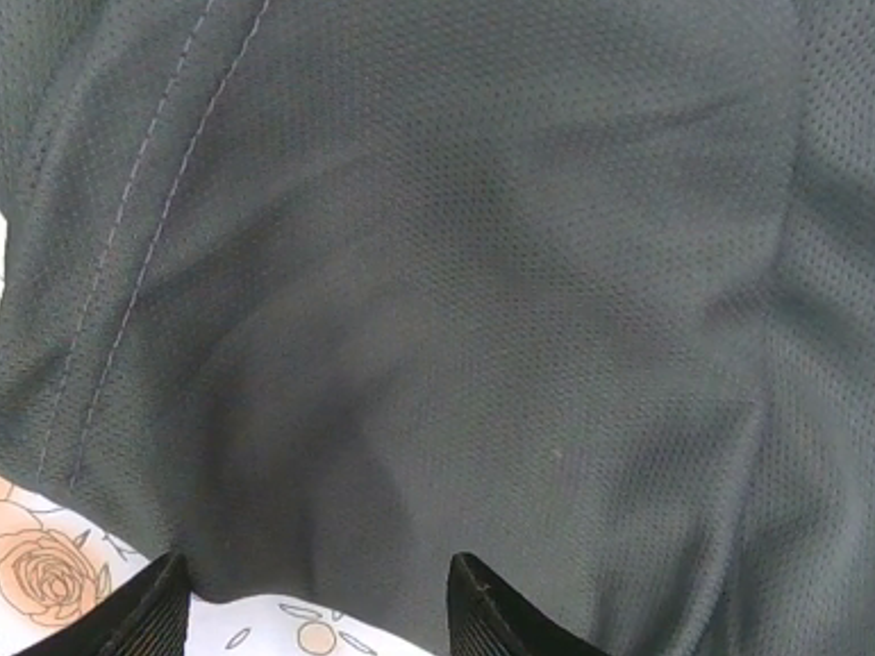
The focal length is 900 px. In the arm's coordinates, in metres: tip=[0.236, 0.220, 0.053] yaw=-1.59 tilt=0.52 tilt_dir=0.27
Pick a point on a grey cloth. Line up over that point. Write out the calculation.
Grey cloth: at (587, 244)
Where the gripper would land: (342, 494)
Offset right in the picture: about 0.040 m
Offset up in the picture: about 0.053 m
Picture right, in the arm's axes = (cos(yaw), sin(yaw)) = (cos(-1.59), sin(-1.59)) = (-0.019, -1.000)
Picture up, in the arm's axes = (-sin(yaw), cos(yaw)) = (1.000, -0.019)
Move = offset right * picture right + offset up * picture up = 0.040 * (-0.019, -1.000) + 0.053 * (1.000, -0.019) = (0.052, -0.041) m
Goal = tip + move = (0.236, 0.220) + (0.052, -0.041) = (0.288, 0.179) m
Distance to move = sqrt(0.052^2 + (-0.041)^2) = 0.066 m
Lined up to begin with (within 0.02 m)? 0.066 >= 0.02, so no
